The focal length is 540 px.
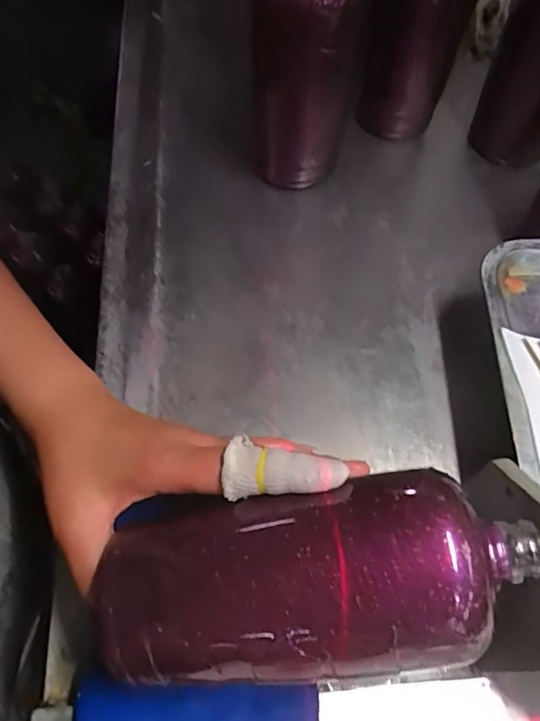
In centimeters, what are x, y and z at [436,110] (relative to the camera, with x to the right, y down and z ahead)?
(15.2, -22.7, 50.2)

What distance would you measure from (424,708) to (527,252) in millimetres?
303

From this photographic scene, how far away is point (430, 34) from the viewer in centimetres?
43.3

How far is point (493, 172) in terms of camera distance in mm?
523

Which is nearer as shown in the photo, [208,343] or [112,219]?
[208,343]

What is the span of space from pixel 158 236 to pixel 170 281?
4.7cm

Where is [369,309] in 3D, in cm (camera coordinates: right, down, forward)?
(8.0, -4.0, 43.3)

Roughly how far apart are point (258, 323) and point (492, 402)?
0.699 ft

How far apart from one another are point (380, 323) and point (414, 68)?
0.229m

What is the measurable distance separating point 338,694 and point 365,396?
188 millimetres

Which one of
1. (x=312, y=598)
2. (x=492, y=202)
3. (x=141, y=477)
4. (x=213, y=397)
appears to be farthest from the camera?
(x=492, y=202)

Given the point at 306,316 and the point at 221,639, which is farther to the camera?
the point at 306,316

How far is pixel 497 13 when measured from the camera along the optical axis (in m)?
0.589

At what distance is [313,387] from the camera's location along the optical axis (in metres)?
0.383

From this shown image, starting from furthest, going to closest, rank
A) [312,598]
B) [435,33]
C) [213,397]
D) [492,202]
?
[492,202]
[435,33]
[213,397]
[312,598]

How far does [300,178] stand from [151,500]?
0.335 meters

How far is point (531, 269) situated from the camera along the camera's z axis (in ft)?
1.247

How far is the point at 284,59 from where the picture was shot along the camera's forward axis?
414 millimetres

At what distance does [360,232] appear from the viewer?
46.8cm

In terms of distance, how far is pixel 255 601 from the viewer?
0.206 metres

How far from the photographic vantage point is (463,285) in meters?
0.433

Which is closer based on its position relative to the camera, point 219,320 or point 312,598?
point 312,598

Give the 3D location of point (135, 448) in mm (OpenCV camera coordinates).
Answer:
(-65, 43, 259)
